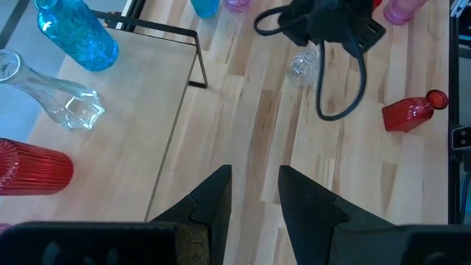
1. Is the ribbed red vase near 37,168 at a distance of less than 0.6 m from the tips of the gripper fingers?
Yes
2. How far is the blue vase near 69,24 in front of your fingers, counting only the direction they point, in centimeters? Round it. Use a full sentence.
The blue vase near 69,24 lies ahead of the gripper tips, along the gripper axis, by 21 cm.
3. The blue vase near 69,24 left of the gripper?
Yes
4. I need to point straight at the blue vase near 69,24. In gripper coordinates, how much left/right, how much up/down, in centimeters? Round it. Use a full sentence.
In the end effector's frame, pointing the fingers straight at the blue vase near 69,24 calls for a shift of 21 cm left and 8 cm up.
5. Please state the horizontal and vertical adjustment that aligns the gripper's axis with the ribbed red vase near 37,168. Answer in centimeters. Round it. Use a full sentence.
In the gripper frame, pointing the fingers straight at the ribbed red vase near 37,168 calls for a shift of 24 cm left and 7 cm down.
